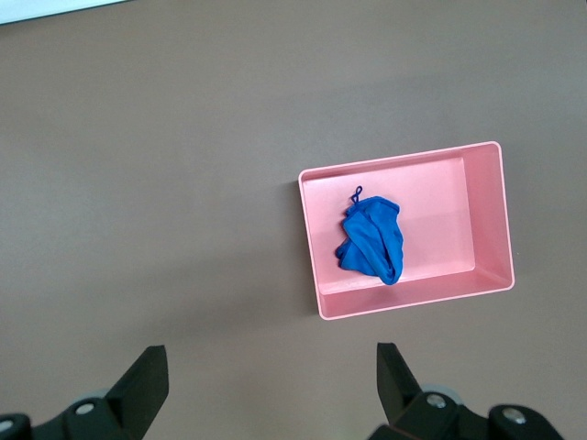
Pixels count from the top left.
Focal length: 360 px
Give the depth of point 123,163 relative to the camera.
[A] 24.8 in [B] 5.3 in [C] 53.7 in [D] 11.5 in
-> [A]
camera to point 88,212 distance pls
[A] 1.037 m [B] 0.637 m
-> [B]
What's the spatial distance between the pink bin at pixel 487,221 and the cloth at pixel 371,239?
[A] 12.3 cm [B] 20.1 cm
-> [B]
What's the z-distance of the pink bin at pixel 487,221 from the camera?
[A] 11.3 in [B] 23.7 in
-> [B]
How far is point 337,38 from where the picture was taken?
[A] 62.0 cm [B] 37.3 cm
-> [A]
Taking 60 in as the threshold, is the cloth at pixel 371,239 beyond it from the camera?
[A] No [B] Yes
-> [A]
